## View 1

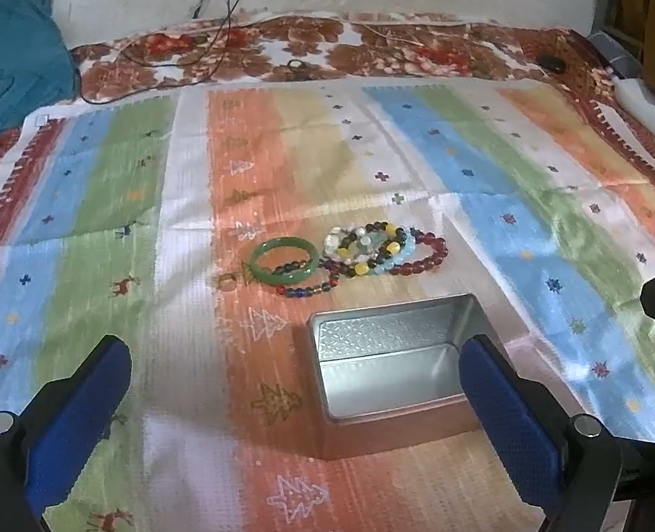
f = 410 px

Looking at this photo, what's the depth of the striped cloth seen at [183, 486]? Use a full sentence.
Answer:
The estimated depth of the striped cloth seen at [183, 486] from the camera is 24.7 cm.
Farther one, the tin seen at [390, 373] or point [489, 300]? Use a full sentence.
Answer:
Of the tin seen at [390, 373] and point [489, 300], the camera is farther from point [489, 300].
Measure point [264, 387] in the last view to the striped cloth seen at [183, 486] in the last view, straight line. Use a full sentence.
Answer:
The direct distance between point [264, 387] in the last view and the striped cloth seen at [183, 486] in the last view works out to 10.8 cm.
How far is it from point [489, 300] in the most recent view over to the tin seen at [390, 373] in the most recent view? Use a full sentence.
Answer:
The estimated distance from the tin seen at [390, 373] in the most recent view to point [489, 300] in the most recent view is 13.7 cm.
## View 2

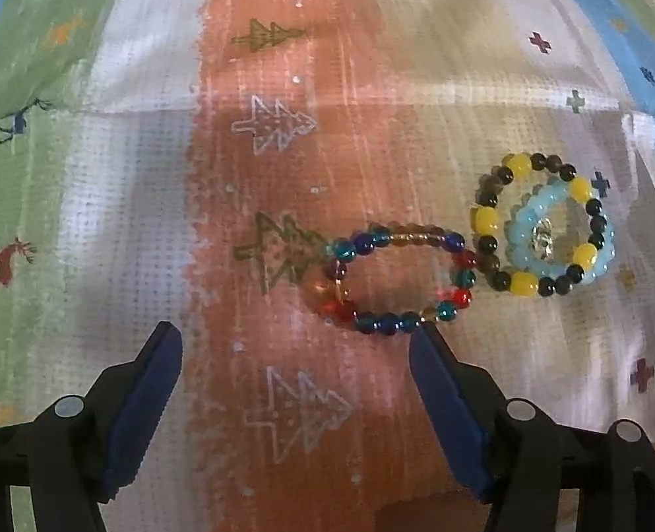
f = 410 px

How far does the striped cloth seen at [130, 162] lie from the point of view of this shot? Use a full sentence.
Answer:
The camera is separated from the striped cloth seen at [130, 162] by 17.4 cm.
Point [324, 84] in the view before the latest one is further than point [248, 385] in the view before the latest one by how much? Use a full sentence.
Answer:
Subtracting the depth of point [248, 385] in the view before the latest one from that of point [324, 84] in the view before the latest one gives 45.9 cm.
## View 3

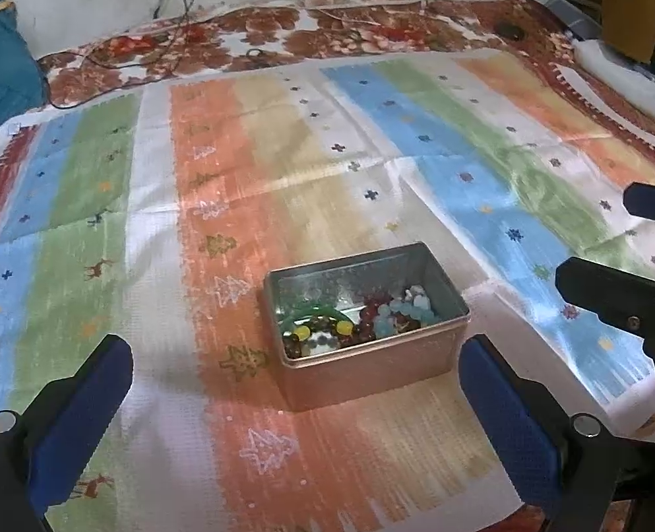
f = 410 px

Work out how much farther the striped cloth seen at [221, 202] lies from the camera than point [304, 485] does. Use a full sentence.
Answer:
The depth offset of the striped cloth seen at [221, 202] relative to point [304, 485] is 22.4 cm.
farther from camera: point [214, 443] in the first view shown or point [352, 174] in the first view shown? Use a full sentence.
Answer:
Of point [214, 443] in the first view shown and point [352, 174] in the first view shown, the more remote from the camera is point [352, 174] in the first view shown.
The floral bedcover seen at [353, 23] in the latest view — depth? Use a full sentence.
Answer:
Relative to the camera, the floral bedcover seen at [353, 23] in the latest view sits at a depth of 92.3 cm.
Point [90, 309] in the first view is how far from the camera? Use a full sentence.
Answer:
The range from the camera to point [90, 309] in the first view is 35.8 cm.
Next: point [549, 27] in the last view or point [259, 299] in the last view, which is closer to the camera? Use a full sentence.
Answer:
Of point [549, 27] in the last view and point [259, 299] in the last view, the one in front from the camera's view is point [259, 299] in the last view.
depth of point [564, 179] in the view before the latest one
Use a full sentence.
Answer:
The photo places point [564, 179] in the view before the latest one at a depth of 18.9 cm.
